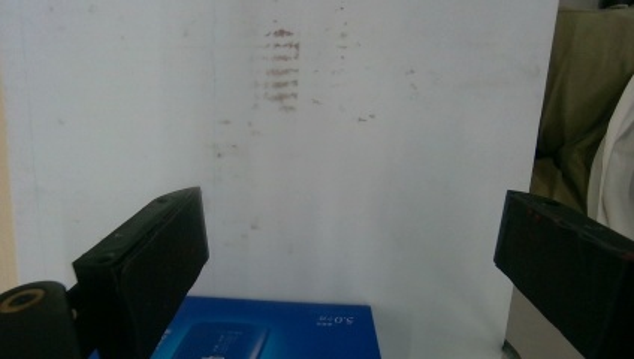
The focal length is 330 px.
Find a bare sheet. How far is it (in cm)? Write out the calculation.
Location: (359, 186)
Edges: (12, 179), (528, 179)
Size in pixels = 528 - 12 = 516 px
Real size ≈ 50.1 cm
Distance = focal length · real size / size in pixels = 330 · 50.1 / 516 = 32.0 cm
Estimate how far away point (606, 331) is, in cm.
6.3
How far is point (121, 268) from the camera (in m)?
0.060
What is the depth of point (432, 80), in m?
0.293
